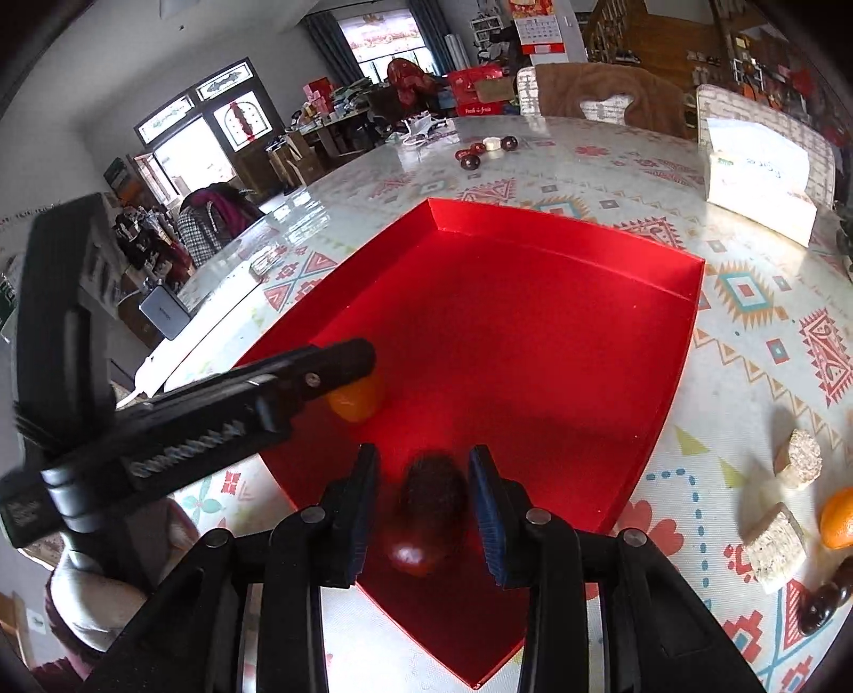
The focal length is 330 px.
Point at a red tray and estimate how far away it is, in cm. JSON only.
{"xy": [534, 335], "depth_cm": 18.1}
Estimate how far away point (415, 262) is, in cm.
26.5
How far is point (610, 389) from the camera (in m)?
0.14
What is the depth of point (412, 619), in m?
0.11
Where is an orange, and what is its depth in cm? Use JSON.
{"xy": [356, 400], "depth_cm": 16.7}
